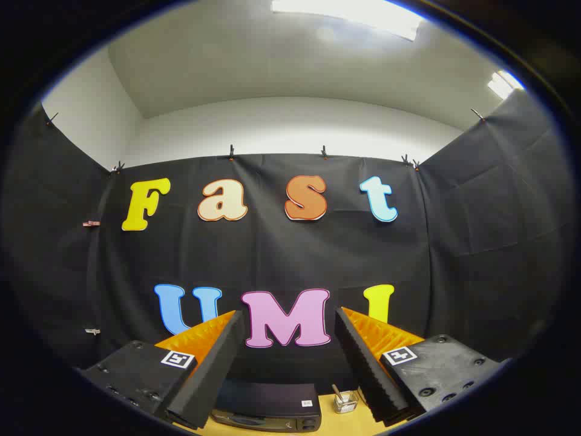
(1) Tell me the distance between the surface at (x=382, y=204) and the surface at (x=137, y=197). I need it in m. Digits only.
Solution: 1.200
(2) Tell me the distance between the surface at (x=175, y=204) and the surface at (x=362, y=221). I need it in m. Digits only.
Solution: 0.831
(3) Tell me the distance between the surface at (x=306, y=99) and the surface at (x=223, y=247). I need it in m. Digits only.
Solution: 1.726
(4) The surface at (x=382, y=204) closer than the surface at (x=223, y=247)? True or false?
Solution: false
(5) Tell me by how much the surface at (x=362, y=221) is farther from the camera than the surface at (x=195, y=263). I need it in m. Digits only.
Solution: 0.109
